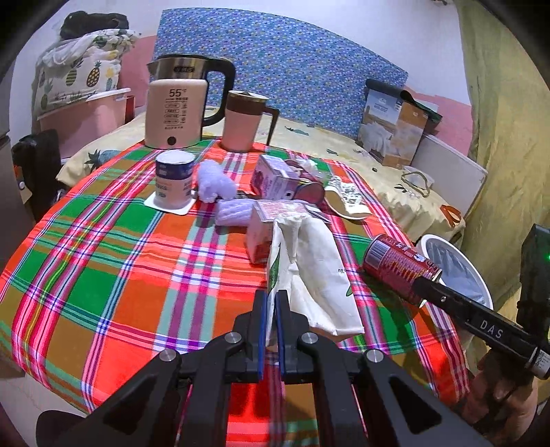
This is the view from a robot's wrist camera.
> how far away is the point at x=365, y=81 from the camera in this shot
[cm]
116.4 cm
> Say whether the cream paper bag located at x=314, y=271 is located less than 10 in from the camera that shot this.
yes
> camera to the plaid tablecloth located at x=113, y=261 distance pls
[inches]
6.2 in
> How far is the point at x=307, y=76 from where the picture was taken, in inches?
45.3 in
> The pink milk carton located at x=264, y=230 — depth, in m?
0.180 m
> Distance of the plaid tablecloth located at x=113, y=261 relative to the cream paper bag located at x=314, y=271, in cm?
17.8 cm
